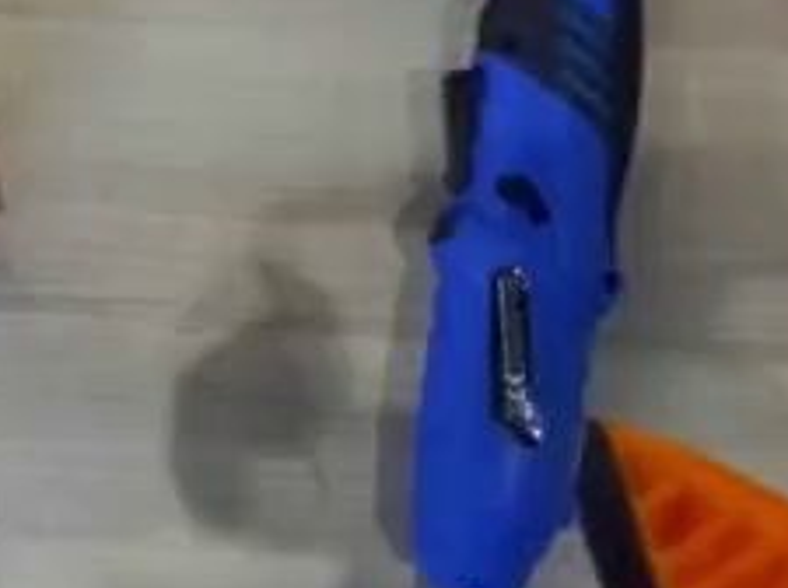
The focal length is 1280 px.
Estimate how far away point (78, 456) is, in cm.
40.1
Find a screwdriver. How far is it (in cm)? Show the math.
Location: (544, 92)
Opposite edges: (431, 259), (616, 277)
Span in the image = sqrt((616 - 431)^2 + (277 - 259)^2) = 186 px
Real span ≈ 5.1 cm
Distance = focal length * real span / span in the image = 1280 * 5.1 / 186 = 35.1 cm
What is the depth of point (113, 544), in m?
0.40
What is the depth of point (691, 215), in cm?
38.3
